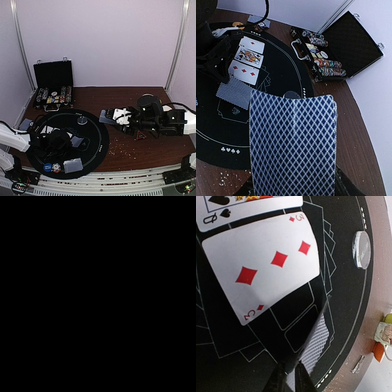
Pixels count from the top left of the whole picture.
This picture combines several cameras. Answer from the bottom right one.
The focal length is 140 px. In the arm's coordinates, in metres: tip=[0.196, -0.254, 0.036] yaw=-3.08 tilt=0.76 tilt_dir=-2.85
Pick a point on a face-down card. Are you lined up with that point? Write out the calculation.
Face-down card: at (315, 345)
Going straight down, the gripper lands at: (270, 353)
Gap right in the picture ~ 0.061 m
Gap up in the picture ~ -0.020 m (measured in the arm's xy plane; from this camera angle, the point appears above the landing spot)
Picture right, in the arm's axes = (cos(yaw), sin(yaw)) = (cos(-3.08), sin(-3.08)) = (-0.998, -0.062)
Picture up, in the arm's axes = (-sin(yaw), cos(yaw)) = (0.062, -0.998)
Move = gap right * picture right + gap up * picture up = 0.061 * (-0.998, -0.062) + (-0.020) * (0.062, -0.998) = (-0.062, 0.016) m
Goal = tip + move = (0.196, -0.254) + (-0.062, 0.016) = (0.134, -0.238) m
Length of the move = sqrt((-0.062)**2 + 0.016**2) = 0.064 m
Lined up (within 0.02 m)? 0.064 >= 0.02, so no
